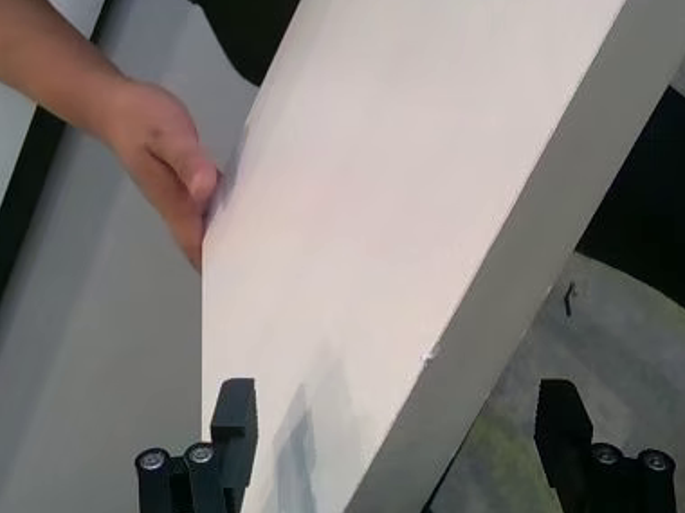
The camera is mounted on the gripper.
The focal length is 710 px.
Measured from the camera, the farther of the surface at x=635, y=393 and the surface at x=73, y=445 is the surface at x=73, y=445.
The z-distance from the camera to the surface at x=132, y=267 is 1.31 m.
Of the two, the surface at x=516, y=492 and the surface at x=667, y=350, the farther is the surface at x=516, y=492.
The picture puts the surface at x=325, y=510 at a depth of 0.15 m.
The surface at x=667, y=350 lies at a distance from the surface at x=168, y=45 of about 0.96 m.
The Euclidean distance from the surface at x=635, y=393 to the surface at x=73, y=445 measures 1.05 m.
